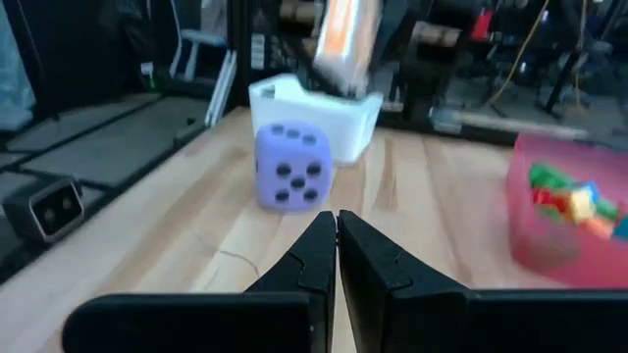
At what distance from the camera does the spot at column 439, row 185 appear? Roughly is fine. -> 46 cm
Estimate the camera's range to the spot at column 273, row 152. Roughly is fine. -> 34 cm
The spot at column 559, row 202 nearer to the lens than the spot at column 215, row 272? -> No
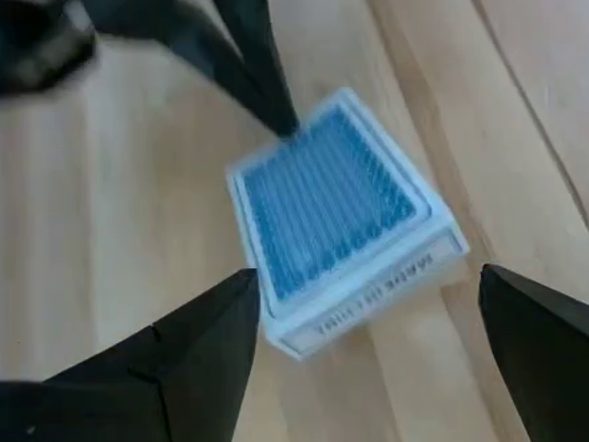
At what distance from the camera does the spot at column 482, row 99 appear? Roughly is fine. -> 18 cm
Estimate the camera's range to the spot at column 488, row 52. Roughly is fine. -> 18 cm
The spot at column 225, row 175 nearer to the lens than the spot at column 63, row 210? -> Yes
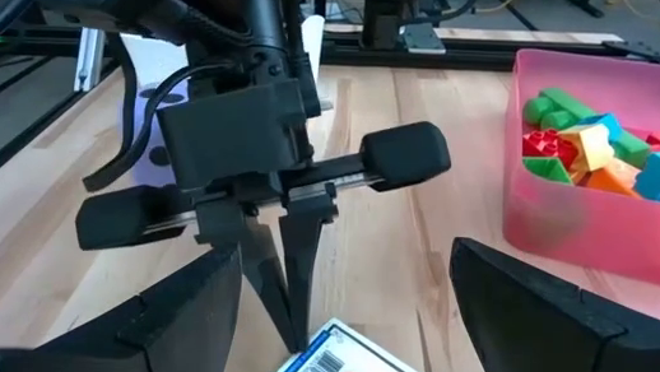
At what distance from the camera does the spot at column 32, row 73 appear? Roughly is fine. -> 265 cm
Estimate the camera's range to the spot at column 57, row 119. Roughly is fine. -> 44 cm
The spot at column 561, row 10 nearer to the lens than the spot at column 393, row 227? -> No
